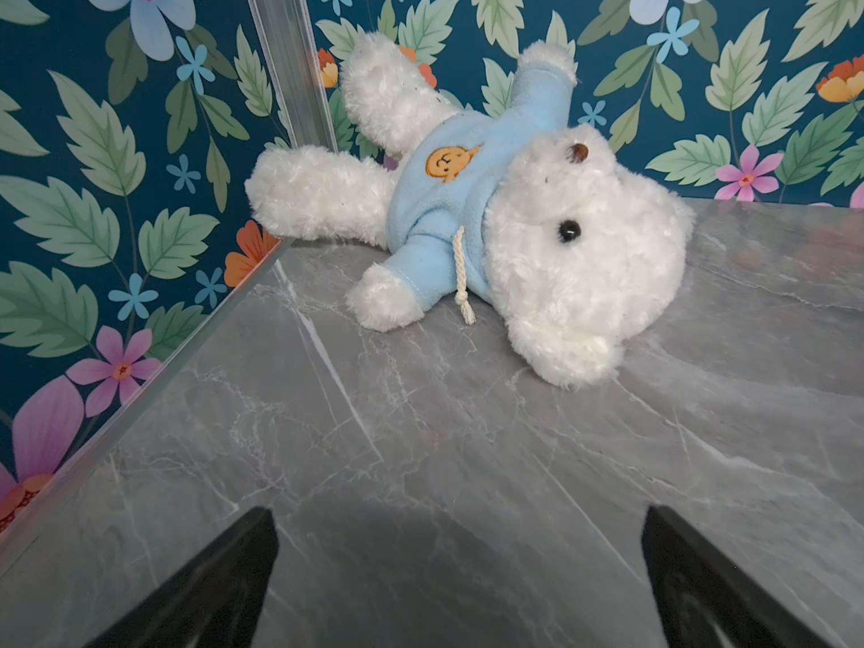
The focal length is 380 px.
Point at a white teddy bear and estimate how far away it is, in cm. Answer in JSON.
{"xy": [508, 211], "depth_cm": 20.9}
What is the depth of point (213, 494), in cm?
18.7
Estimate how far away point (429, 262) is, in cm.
24.1
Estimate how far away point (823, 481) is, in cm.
18.3
